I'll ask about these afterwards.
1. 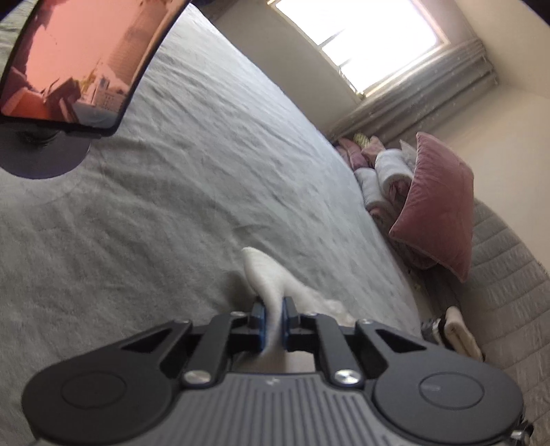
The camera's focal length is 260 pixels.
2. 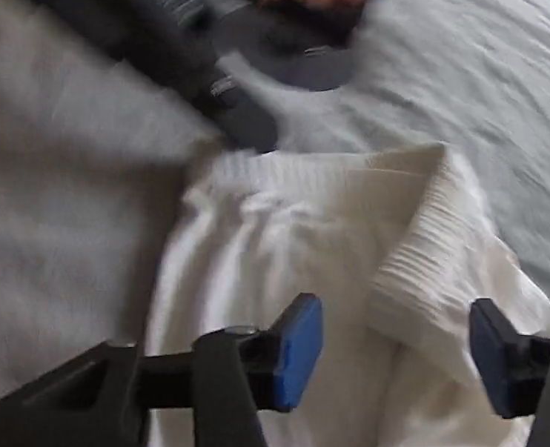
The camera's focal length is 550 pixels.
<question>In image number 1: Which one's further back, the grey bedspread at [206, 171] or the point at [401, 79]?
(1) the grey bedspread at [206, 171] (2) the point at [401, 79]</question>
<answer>(2) the point at [401, 79]</answer>
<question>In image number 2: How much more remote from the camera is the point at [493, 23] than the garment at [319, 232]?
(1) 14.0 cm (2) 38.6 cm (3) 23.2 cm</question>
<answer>(3) 23.2 cm</answer>
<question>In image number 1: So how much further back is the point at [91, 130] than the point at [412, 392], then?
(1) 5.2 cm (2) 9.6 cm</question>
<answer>(1) 5.2 cm</answer>
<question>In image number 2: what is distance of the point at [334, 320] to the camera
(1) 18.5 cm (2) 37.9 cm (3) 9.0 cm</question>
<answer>(1) 18.5 cm</answer>
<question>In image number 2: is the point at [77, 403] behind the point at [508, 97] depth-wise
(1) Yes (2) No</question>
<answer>(2) No</answer>
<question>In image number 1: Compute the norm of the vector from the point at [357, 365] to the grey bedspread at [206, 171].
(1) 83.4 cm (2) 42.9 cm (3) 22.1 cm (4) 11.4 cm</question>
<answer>(3) 22.1 cm</answer>
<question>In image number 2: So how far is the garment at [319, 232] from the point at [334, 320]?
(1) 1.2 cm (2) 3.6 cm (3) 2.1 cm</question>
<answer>(2) 3.6 cm</answer>
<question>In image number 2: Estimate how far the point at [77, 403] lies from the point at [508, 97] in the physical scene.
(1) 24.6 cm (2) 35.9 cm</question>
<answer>(2) 35.9 cm</answer>
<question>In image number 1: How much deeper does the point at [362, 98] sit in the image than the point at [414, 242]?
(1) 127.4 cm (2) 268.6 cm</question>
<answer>(1) 127.4 cm</answer>
